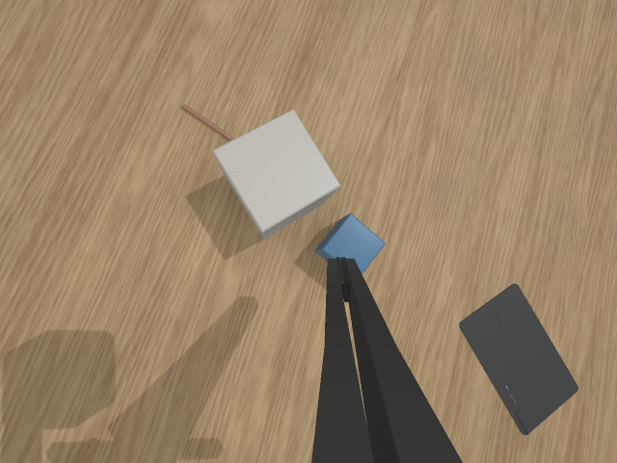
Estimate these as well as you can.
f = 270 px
Q1. Which one is closer to the lens, the cube @ (x=277, y=173) or the card @ (x=519, y=358), in this image?
A1. cube

Q2. The point at (x=210, y=401) or the point at (x=362, y=74), farther from camera?
A2. point at (x=362, y=74)

Q3. How far do you reckon the card @ (x=519, y=358) is from the cube @ (x=277, y=173), in inches? Just the number.
A3. 8.0

Q4. If I'm looking through this camera, how far away is the point at (x=378, y=285), in inches? Just the number.
A4. 7.0

Q5. Determine whether the point at (x=138, y=339) is located at a distance greater than 10 inches from the camera.
A5. no

Q6. Determine whether the point at (x=235, y=125) is located at a distance greater than 20 inches from the camera.
A6. no

Q7. How far do you reckon the point at (x=378, y=285) is from the point at (x=362, y=74), in inches? Just the number.
A7. 5.8

